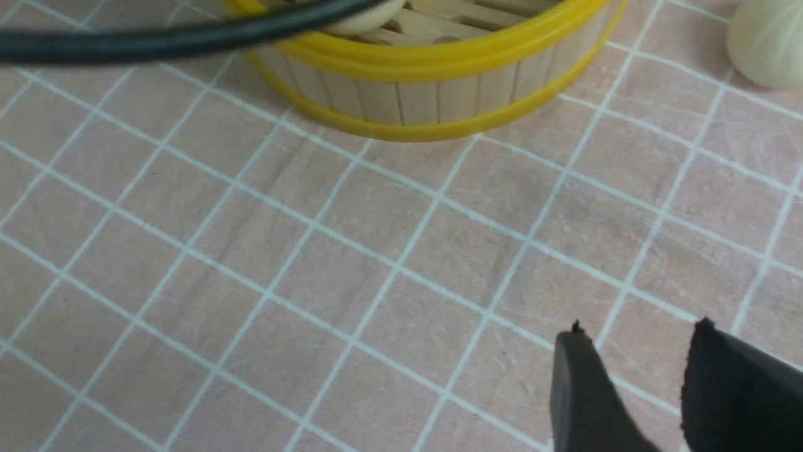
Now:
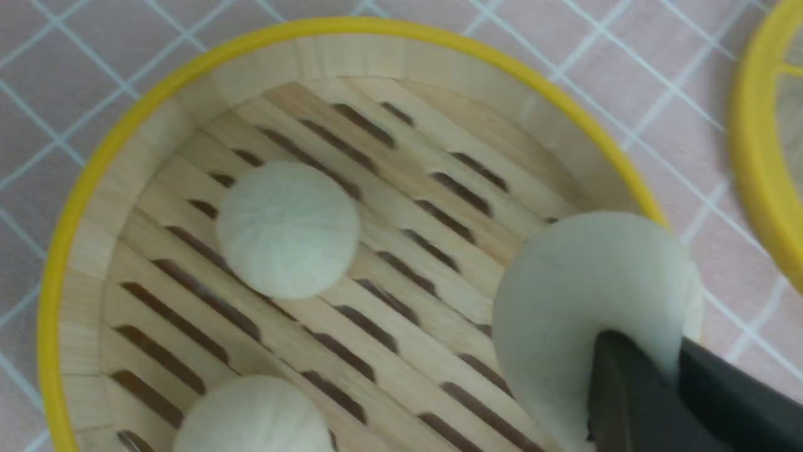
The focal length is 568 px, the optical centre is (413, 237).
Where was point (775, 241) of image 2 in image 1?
out of view
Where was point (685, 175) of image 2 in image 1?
out of view
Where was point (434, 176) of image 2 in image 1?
out of view
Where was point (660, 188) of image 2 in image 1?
out of view
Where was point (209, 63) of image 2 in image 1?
out of view
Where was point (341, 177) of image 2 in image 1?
out of view
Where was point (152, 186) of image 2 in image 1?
out of view
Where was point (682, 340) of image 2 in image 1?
on the gripper
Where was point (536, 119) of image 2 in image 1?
out of view
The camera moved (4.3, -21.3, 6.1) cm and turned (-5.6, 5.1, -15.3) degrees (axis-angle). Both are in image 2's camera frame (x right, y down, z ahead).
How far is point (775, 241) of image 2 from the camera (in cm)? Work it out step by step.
In image 1: out of view, so can't triangulate
Estimated depth ≈ 26.4 cm
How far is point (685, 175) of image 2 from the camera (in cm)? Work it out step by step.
In image 1: out of view, so can't triangulate
Estimated depth ≈ 28.3 cm
